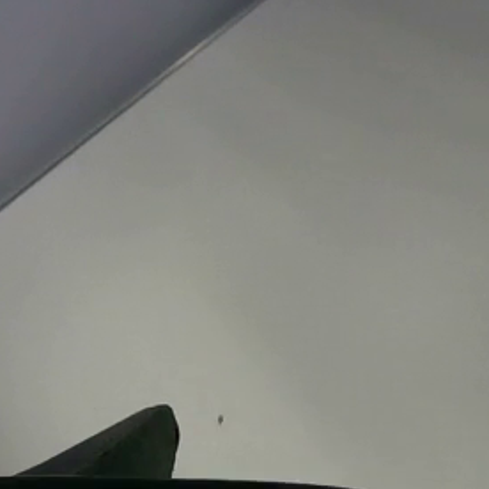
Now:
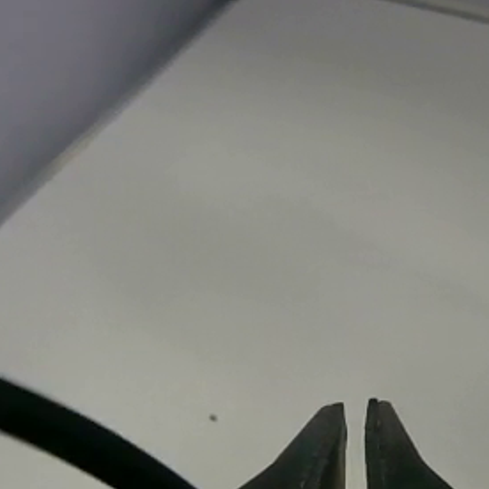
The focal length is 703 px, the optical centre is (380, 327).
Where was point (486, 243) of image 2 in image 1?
out of view
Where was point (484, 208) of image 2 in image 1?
out of view
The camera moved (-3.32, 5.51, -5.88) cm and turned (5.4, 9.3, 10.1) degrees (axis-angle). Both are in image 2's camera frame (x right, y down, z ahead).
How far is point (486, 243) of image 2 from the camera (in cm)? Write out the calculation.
In image 1: out of view, so can't triangulate
Depth ~ 47.7 cm
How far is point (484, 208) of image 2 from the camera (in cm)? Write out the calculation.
In image 1: out of view, so can't triangulate
Depth ~ 49.4 cm
